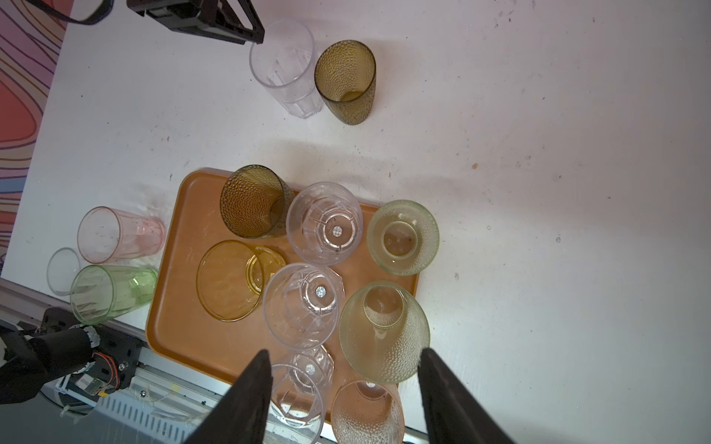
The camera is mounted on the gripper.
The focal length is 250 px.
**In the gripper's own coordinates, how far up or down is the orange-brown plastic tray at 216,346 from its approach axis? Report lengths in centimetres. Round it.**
down: 23 centimeters

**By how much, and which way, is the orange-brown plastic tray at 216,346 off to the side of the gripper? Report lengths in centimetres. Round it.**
left: 18 centimeters

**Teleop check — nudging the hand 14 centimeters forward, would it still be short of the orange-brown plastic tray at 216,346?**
yes

